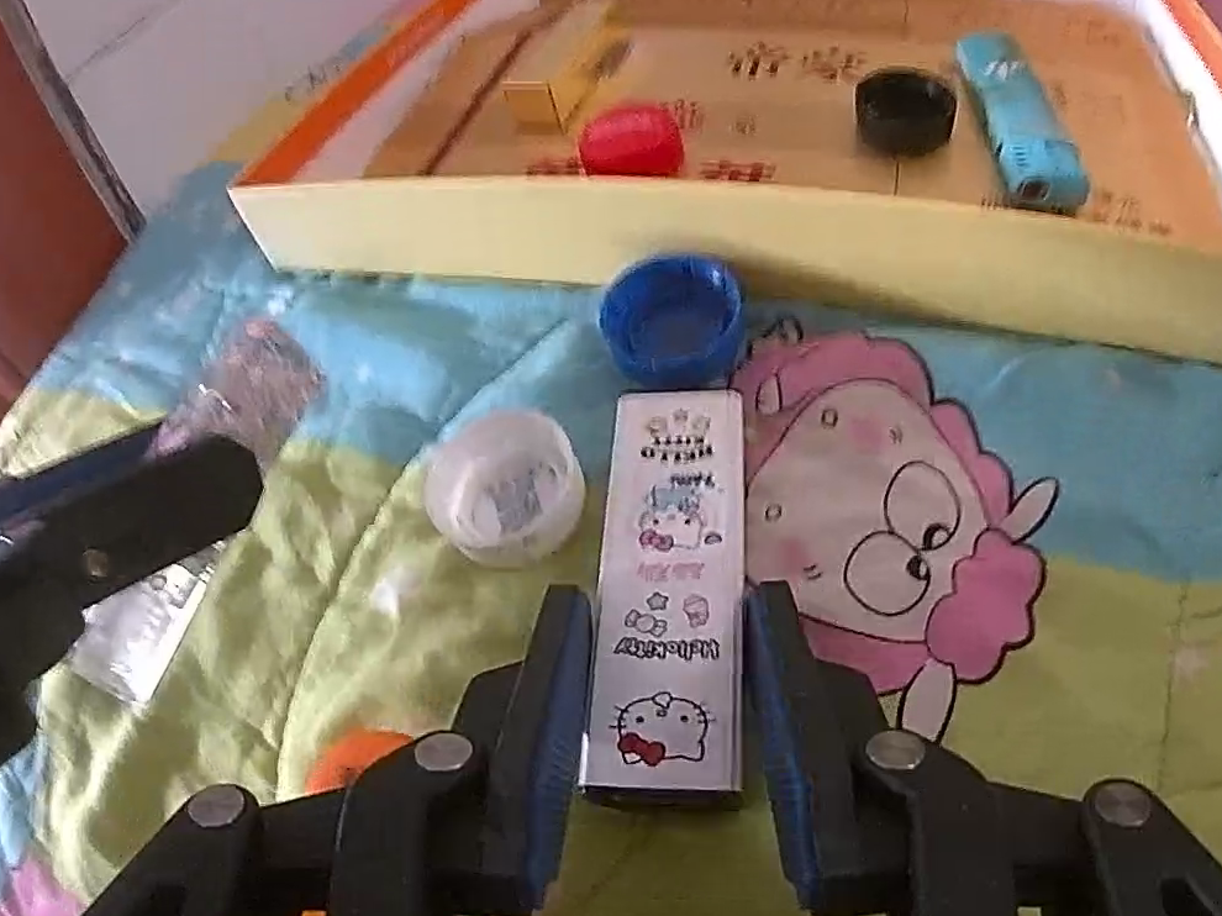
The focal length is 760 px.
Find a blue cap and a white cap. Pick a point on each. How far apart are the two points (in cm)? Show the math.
Blue cap: at (672, 315), depth ≈ 16.8 cm
White cap: at (505, 488), depth ≈ 14.4 cm
Difference across the image ≈ 4.8 cm
Depth difference = 16.8 - 14.4 = 2.4 cm
Straight-line distance = sqrt(difference across the image^2 + depth difference^2) = sqrt(4.8^2 + 2.4^2) = 5.4 cm
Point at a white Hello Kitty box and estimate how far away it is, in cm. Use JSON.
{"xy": [675, 599], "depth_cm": 12.0}
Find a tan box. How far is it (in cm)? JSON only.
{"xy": [558, 74], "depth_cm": 22.4}
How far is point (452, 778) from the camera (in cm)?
7.3
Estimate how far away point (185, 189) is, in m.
0.271
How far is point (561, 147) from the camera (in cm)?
22.8
